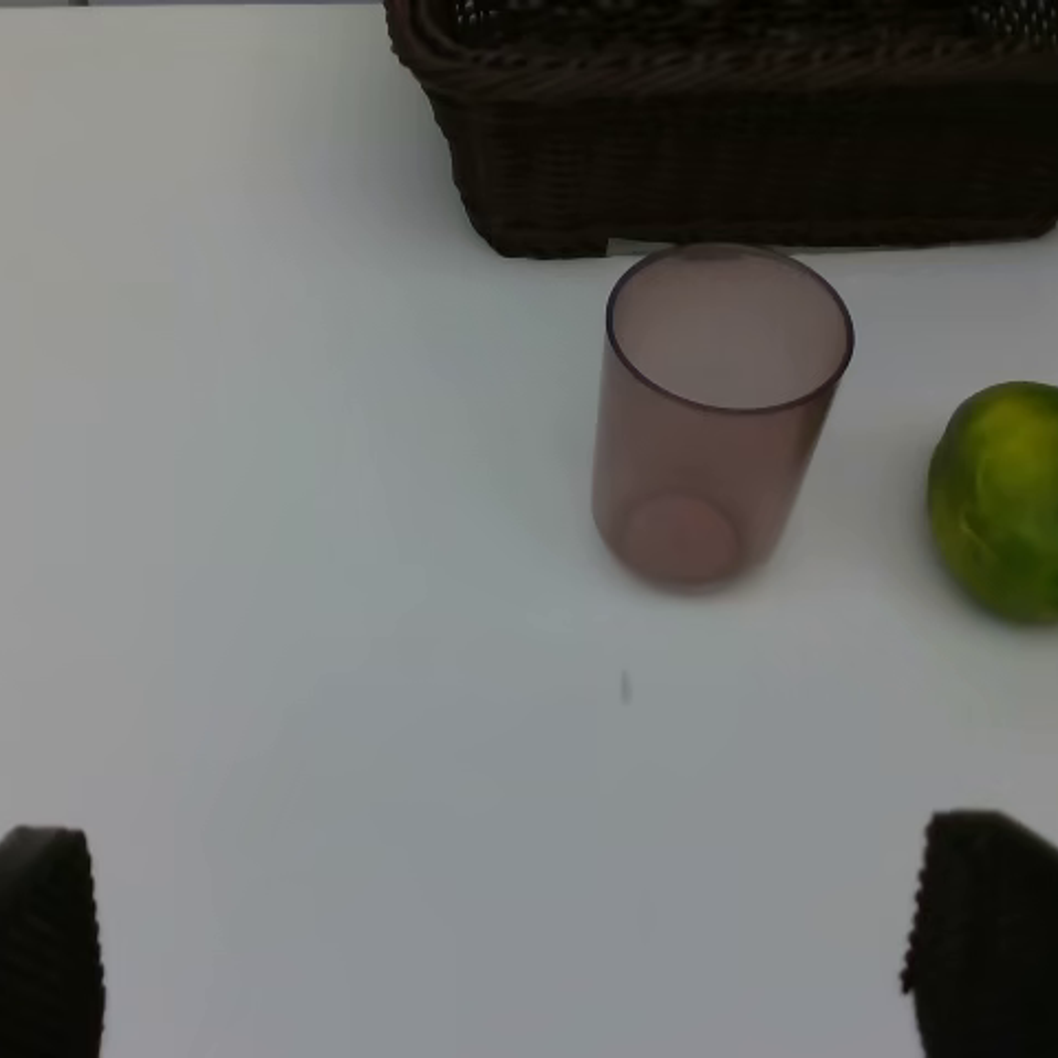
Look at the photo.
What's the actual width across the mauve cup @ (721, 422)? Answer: 6.4 centimetres.
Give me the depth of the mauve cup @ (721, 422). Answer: 35.7 centimetres.
